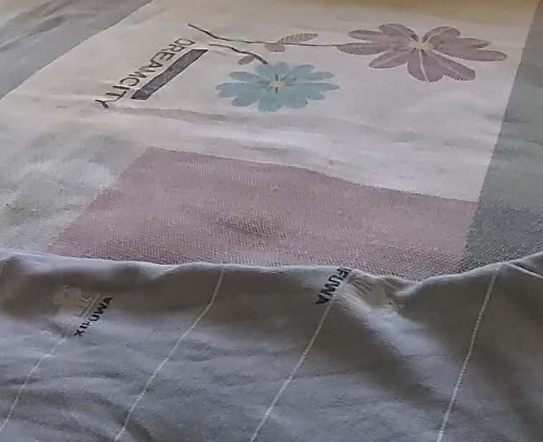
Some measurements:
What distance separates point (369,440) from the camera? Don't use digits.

Fourteen centimetres.

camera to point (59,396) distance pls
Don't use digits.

Seventeen centimetres.

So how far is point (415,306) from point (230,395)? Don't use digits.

Seven centimetres.

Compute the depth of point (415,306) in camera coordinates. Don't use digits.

Seventeen centimetres.

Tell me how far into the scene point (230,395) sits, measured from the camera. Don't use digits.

Sixteen centimetres.

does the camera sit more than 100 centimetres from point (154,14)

No.

